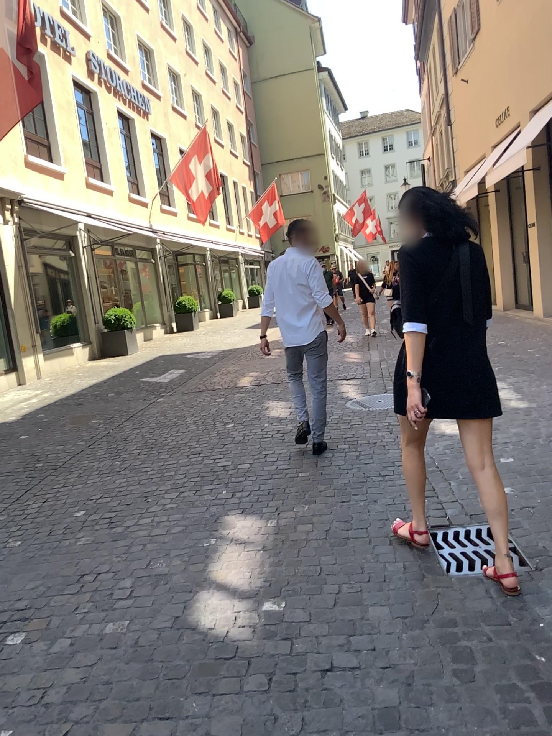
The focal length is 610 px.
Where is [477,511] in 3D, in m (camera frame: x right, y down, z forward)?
(1.11, 0.81, 3.40)

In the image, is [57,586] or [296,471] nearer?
[57,586]

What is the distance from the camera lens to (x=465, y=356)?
2518mm

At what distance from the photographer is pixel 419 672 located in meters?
2.04

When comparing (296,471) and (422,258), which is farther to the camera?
(296,471)

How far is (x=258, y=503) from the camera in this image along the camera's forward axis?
3777 millimetres

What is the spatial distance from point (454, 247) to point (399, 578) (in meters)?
1.45

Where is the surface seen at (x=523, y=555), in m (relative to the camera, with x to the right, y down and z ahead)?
(1.18, 0.91, 2.95)

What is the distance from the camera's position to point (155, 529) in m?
3.56

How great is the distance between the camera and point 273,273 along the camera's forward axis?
457 centimetres

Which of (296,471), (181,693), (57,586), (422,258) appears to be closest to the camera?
(181,693)

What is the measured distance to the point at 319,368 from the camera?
14.9 feet

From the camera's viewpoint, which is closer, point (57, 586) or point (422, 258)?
point (422, 258)

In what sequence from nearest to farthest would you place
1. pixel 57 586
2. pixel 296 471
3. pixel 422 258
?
pixel 422 258 → pixel 57 586 → pixel 296 471

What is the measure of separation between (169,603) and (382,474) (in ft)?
6.28

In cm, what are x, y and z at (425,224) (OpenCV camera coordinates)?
(61, -58, 252)

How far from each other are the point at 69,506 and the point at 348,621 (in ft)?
8.30

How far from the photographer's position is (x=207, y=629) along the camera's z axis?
2420mm

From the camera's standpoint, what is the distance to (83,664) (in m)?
2.28

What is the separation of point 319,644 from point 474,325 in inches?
55.3

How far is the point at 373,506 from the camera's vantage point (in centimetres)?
359

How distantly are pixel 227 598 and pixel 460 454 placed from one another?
2103 mm

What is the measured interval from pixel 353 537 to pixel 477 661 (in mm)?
1138
